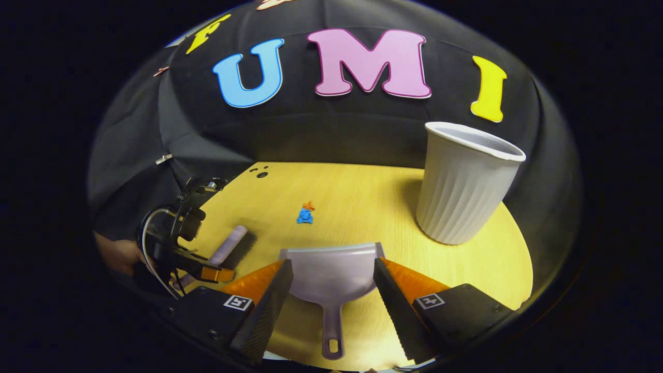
Query: What is the distance between the camera and pixel (x=378, y=120)? Reply in plain English.
Result: The range from the camera to pixel (x=378, y=120) is 504 mm.
Query: Is it the garbage bin at (x=466, y=191) or the dustpan at (x=332, y=271) that's closer to the camera? Reply in plain English.
Result: Of the two, the garbage bin at (x=466, y=191) and the dustpan at (x=332, y=271), the one nearest the camera is the garbage bin.
Query: How far is pixel (x=302, y=290) from where the picture was taken? Reply in plain English.
Result: Looking through the camera, pixel (x=302, y=290) is about 241 mm away.
Query: As seen in the photo, which lies farther from the camera: pixel (x=363, y=192) or the broom at (x=230, y=244)? Reply in plain English.
Result: For pixel (x=363, y=192) versus the broom at (x=230, y=244), the deeper object is pixel (x=363, y=192).
Query: Please verify whether the lens is less than 520 mm from pixel (x=242, y=250).
Result: yes
Query: How far away from the viewer does pixel (x=260, y=301) sit? Reply in plain English.
Result: Looking through the camera, pixel (x=260, y=301) is about 71 mm away.
Query: How far apart are the broom at (x=230, y=244) and the garbage bin at (x=466, y=191) in real space, point to point? Reply in plain English.
Result: From the broom at (x=230, y=244) to the garbage bin at (x=466, y=191) it is 475 mm.
Query: Depth reading at pixel (x=264, y=165)? Reply in plain English.
Result: From the lens, pixel (x=264, y=165) is about 741 mm away.
